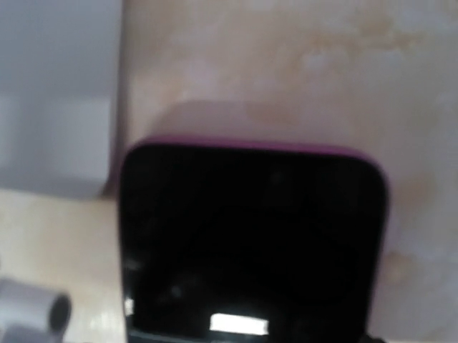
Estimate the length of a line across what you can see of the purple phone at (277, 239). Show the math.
True size ≈ 7.4 cm
Endpoints: (120, 239), (381, 240)
Size in the image = sqrt((381 - 120)^2 + (240 - 239)^2) = 261 px
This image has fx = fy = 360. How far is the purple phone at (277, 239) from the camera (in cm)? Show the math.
Distance from the camera = focal length * true size / size in the image = 360 * 7.4 / 261 = 10.2 cm
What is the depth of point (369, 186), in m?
0.090
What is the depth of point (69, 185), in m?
0.112
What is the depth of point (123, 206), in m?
0.104
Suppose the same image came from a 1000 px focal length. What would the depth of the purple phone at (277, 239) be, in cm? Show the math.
Distance from the camera = focal length * true size / size in the image = 1000 * 7.4 / 261 = 28.4 cm
